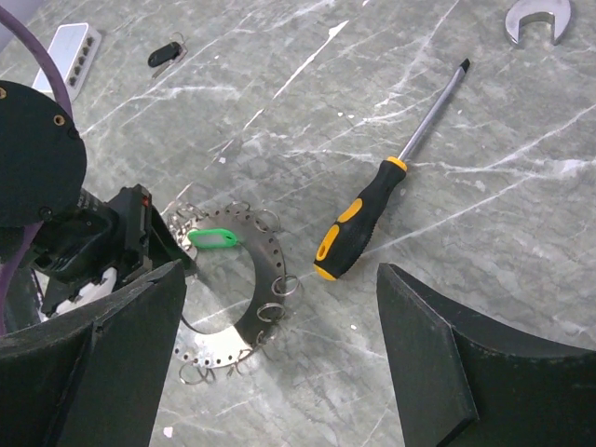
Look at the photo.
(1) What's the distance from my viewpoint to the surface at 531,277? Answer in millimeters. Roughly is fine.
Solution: 259 mm.
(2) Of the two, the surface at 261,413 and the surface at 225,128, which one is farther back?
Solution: The surface at 225,128.
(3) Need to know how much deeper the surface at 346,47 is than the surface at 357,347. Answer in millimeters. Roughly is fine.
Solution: 78 mm.
